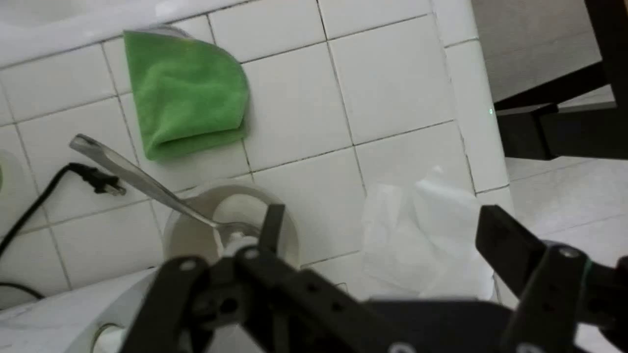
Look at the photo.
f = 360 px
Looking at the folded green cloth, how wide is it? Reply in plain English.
To fit around the folded green cloth, the fingers should spread 4.4 in.
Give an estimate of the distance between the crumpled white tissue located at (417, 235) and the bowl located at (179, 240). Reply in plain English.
distance from the crumpled white tissue to the bowl is roughly 8.9 in
